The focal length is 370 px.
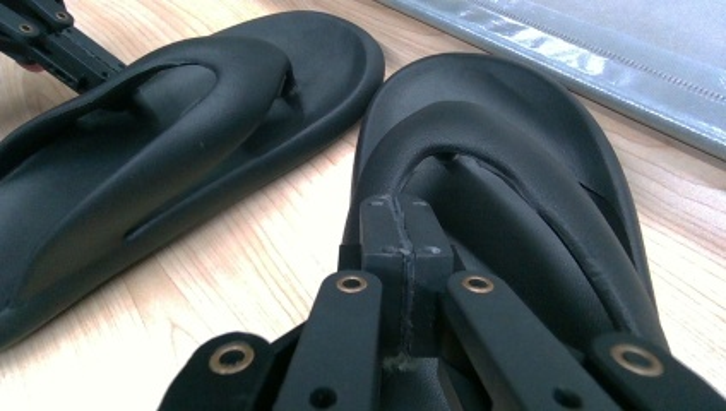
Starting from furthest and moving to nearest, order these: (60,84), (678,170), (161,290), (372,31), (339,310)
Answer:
(60,84) > (372,31) > (161,290) > (678,170) > (339,310)

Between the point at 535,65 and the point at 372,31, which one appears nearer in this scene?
the point at 535,65

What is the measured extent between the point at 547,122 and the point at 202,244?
0.180 m

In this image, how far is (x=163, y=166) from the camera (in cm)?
15.9

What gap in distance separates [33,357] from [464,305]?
223 millimetres

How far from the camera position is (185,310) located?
0.585ft

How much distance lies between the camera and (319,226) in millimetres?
185

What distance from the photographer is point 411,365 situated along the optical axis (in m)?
0.087

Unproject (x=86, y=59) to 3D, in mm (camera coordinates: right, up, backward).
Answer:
(-153, 81, -205)

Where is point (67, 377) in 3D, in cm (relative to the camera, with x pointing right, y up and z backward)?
(-13.9, -8.2, -17.5)

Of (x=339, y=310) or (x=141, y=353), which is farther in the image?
(x=141, y=353)

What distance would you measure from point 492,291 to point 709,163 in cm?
16.1

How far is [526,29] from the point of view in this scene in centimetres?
21.0

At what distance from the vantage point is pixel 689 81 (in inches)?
6.94

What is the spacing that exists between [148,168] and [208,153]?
2.5 centimetres

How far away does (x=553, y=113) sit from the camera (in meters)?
0.174

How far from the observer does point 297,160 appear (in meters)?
0.196

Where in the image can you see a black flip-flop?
(516, 163)
